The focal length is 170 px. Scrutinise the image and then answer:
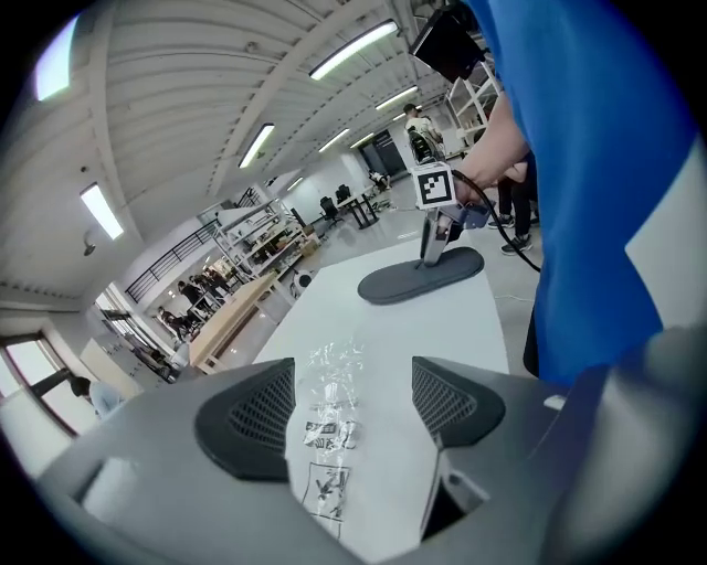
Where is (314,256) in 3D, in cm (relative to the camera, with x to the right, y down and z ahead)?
(-95.9, -60.1, 428.5)

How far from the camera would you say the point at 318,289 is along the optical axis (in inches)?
24.13

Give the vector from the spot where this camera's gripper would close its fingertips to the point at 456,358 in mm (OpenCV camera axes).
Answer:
(140, 57, 87)

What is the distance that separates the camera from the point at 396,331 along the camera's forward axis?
29.3cm

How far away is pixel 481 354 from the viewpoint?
180 mm

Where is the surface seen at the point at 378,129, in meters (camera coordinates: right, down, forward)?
(1.038, -5.671, 4.989)

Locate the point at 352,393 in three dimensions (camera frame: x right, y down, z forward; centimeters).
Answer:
(0.3, 18.3, 23.6)

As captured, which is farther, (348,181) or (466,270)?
(348,181)

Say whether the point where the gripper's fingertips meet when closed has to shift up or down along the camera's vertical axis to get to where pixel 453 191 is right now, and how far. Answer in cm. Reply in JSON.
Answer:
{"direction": "up", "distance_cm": 18.6}

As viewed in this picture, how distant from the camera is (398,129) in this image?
4.76 m

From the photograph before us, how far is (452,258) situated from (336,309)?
31.8 cm

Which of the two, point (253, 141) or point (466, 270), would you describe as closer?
point (466, 270)

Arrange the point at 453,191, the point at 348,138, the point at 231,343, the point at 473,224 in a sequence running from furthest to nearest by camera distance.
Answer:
the point at 348,138 > the point at 231,343 > the point at 473,224 > the point at 453,191

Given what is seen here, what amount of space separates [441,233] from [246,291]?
5.546 ft

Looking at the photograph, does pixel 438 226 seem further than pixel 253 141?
No

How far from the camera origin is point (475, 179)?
8.61 inches

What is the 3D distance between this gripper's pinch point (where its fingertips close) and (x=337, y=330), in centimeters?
28.3

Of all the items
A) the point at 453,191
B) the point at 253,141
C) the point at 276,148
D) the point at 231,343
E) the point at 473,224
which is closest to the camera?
the point at 453,191

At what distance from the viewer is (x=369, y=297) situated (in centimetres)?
38.3

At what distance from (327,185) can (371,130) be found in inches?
108.86

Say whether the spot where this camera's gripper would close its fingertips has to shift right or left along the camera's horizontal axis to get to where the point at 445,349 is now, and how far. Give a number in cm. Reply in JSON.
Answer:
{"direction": "right", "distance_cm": 13.2}

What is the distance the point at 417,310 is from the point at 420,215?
3.05 metres

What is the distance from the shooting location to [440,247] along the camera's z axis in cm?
30.1

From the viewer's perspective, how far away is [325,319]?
44.2 cm

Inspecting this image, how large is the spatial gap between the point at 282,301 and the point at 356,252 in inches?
67.00

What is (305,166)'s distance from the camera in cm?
502.1

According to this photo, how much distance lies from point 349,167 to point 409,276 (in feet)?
21.68
